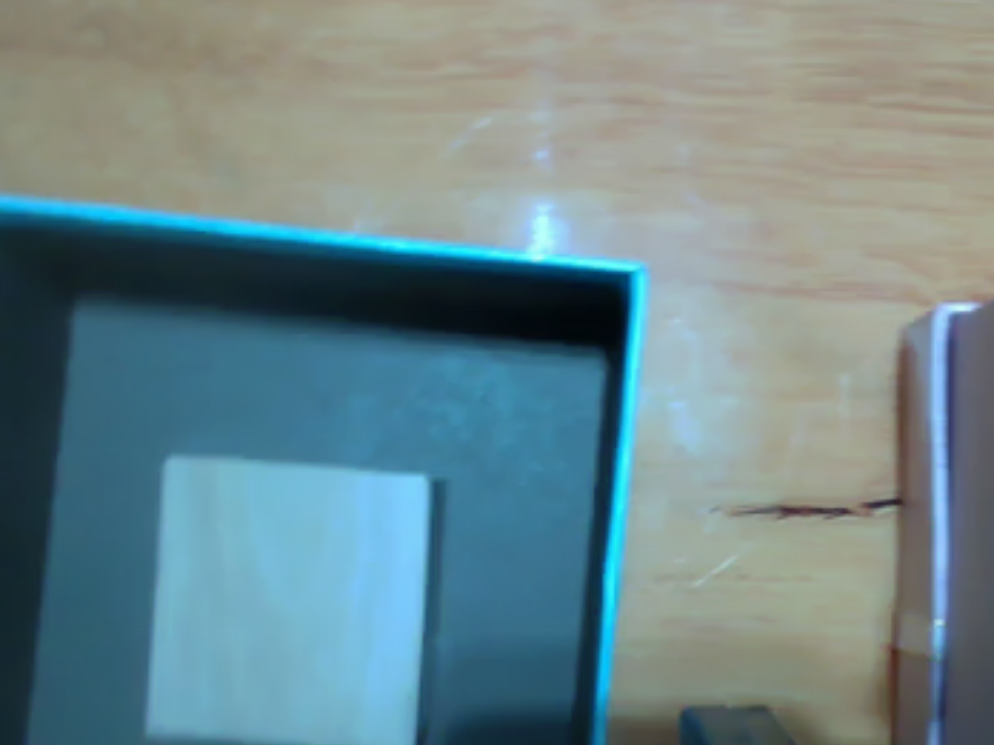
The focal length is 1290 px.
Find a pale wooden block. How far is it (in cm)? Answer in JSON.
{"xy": [292, 578], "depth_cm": 27.7}
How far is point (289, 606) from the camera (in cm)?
27.7
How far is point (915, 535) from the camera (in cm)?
32.8
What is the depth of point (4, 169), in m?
0.353
